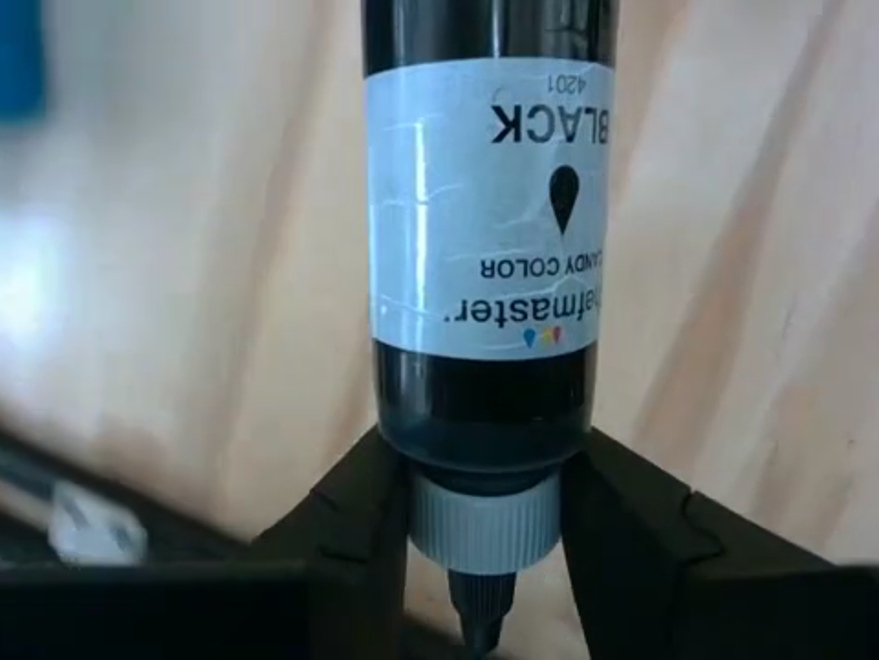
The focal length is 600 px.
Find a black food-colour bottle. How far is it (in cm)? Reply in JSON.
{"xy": [489, 70], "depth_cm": 6.7}
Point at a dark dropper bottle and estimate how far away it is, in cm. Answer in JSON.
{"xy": [486, 418], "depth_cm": 7.8}
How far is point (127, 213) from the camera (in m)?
0.292
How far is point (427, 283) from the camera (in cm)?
7.6
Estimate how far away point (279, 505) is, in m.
0.307
